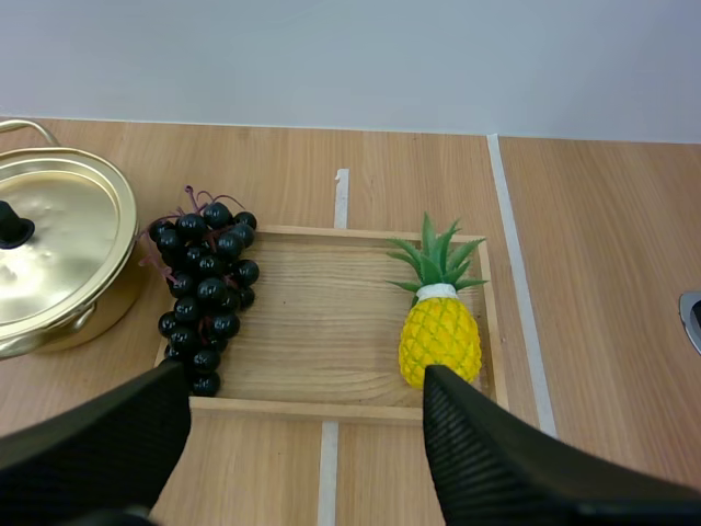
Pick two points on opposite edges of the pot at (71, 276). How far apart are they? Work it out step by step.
Real size ≈ 16.2 cm
Opposite edges: (71, 149), (71, 346)
Size in pixels = 346 − 149 = 197 px
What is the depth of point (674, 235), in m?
0.415
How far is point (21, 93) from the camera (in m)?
0.446
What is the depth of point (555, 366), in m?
0.347
